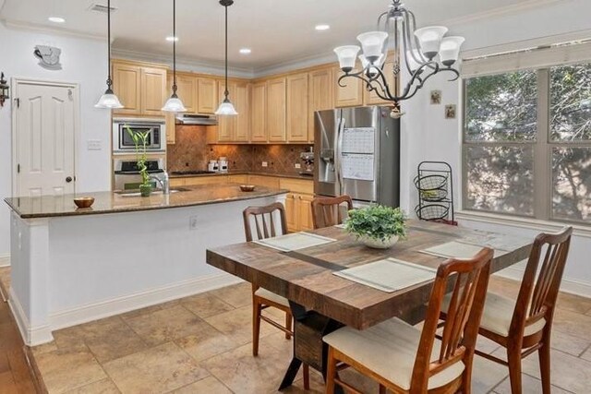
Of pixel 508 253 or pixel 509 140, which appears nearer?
pixel 508 253

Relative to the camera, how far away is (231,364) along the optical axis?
261cm

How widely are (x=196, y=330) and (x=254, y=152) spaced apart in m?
4.80

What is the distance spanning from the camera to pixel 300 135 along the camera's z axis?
6.20 m

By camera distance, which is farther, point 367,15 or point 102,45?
point 102,45

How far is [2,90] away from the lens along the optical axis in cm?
453

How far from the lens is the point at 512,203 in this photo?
4348 mm

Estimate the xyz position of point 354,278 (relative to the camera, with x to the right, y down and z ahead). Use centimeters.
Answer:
(25, 35, 184)

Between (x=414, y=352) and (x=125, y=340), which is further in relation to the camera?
(x=125, y=340)

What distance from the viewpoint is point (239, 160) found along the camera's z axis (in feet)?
24.4

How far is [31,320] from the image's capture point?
2881 mm

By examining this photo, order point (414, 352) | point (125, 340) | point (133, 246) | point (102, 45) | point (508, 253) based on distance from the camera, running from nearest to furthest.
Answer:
1. point (414, 352)
2. point (508, 253)
3. point (125, 340)
4. point (133, 246)
5. point (102, 45)

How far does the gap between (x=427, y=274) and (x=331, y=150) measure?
11.6 ft

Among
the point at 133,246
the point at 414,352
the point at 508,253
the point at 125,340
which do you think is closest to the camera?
the point at 414,352

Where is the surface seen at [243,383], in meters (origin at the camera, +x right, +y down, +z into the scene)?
(-0.29, 1.05, 2.42)

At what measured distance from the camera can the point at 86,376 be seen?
2467 mm

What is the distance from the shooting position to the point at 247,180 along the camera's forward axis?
6957mm

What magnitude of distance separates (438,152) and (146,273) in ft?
10.6

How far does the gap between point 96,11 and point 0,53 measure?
1299mm

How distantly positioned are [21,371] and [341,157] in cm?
374

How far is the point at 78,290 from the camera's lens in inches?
126

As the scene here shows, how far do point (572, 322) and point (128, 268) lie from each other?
344 cm

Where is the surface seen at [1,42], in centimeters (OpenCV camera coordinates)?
(-309, -162, 453)
